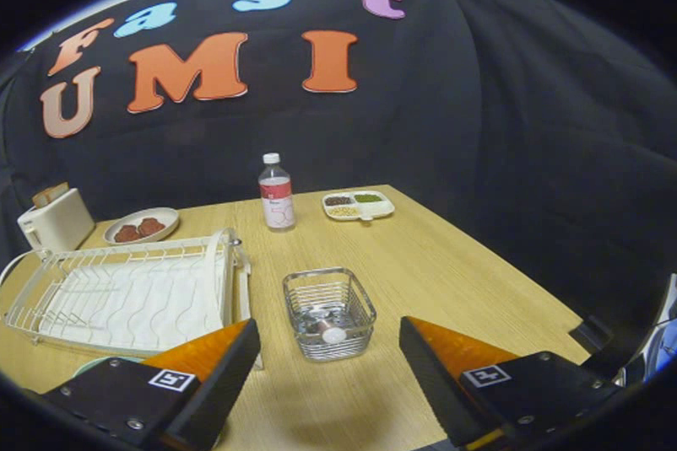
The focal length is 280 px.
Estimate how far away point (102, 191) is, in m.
0.656
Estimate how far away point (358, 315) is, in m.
0.292
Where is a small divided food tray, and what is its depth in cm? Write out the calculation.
Position in the image: (363, 205)
Endpoints: (322, 205), (392, 205)
Apparent span = 392 − 322 = 70 px
Real span ≈ 16.8 cm
Distance = focal length × real span ÷ apparent span = 280 × 16.8 ÷ 70 = 67.2 cm
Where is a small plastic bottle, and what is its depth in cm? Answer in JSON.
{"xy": [276, 192], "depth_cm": 51.2}
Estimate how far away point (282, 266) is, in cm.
45.3
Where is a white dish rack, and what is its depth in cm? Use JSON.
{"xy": [130, 297], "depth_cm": 36.0}
